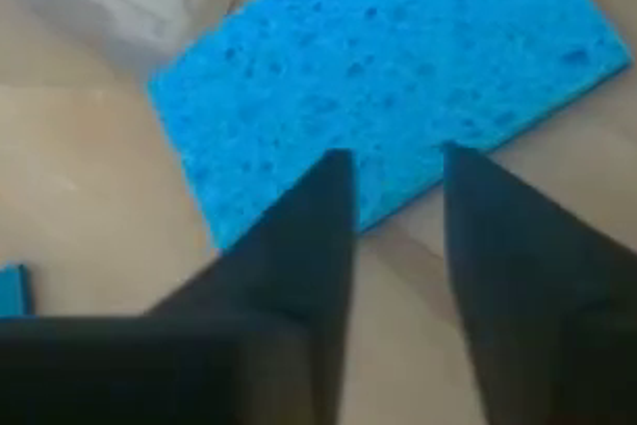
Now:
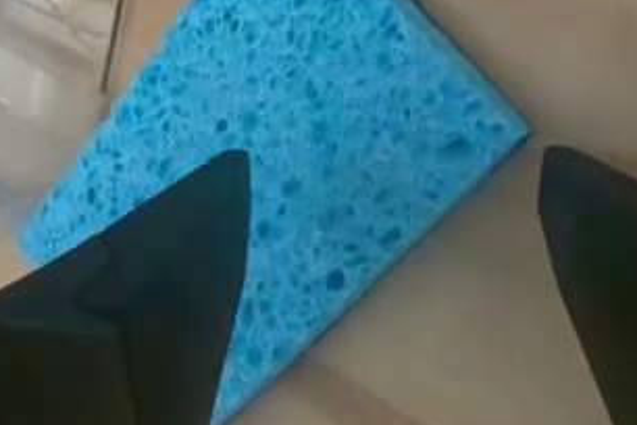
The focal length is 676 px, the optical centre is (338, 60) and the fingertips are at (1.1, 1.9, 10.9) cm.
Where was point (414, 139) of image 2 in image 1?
[542, 46]
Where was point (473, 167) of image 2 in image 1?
[588, 74]
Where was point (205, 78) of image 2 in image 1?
out of view
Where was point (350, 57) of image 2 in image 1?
out of view
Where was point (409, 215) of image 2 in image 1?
[525, 103]
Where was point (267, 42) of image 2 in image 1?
out of view
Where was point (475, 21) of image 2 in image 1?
out of view
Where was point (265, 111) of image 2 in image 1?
[414, 7]
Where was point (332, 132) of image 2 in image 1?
[471, 31]
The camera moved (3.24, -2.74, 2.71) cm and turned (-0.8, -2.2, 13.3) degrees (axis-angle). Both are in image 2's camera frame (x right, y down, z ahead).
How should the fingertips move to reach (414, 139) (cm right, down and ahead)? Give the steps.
In image 1: (542, 46)
Lens distortion: small
Corrected for the turn = (542, 46) rotated by (0.8, 2.2, -13.3) degrees = (561, -14)
Shift in y = -14 - 139 = -153 px
Pixels from centre = -14 - 60 = -74 px
Depth = (focal length × move down - pixels from centre × move ahead) / shift = (676 × (-2.74) - (-74) × 2.71) / (-153) = (-1852.24 - (-200.54)) / (-153) = -1651.7 / (-153) = 10.8 cm
Right of the camera = (x - centre x) × depth / focal length = (414 - 338) × 10.8 / 676 = 1.2 cm
Down from the camera = (y - centre y) × depth / focal length = (139 - 60) × 10.8 / 676 = 1.3 cm
From the fingertips = (right, down, depth) - fingertips = (1.2, 1.3, 10.8) - (1.1, 1.9, 10.9) = (0.1, -0.6, -0.1) cm
Is that point where the fingertips would close? yes
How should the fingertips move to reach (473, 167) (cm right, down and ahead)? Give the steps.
In image 1: (588, 74)
Lens distortion: small
Corrected for the turn = (588, 74) rotated by (0.8, 2.2, -13.3) degrees = (613, 3)
Shift in y = 3 - 167 = -164 px
Pixels from centre = 3 - 60 = -57 px
Depth = (focal length × move down - pixels from centre × move ahead) / shift = (676 × (-2.74) - (-57) × 2.71) / (-164) = (-1852.24 - (-154.47)) / (-164) = -1697.77 / (-164) = 10.4 cm
Right of the camera = (x - centre x) × depth / focal length = (473 - 338) × 10.4 / 676 = 2.1 cm
Down from the camera = (y - centre y) × depth / focal length = (167 - 60) × 10.4 / 676 = 1.6 cm
From the fingertips = (right, down, depth) - fingertips = (2.1, 1.6, 10.4) - (1.1, 1.9, 10.9) = (1.0, -0.3, -0.5) cm
Is that point where the fingertips would close? yes
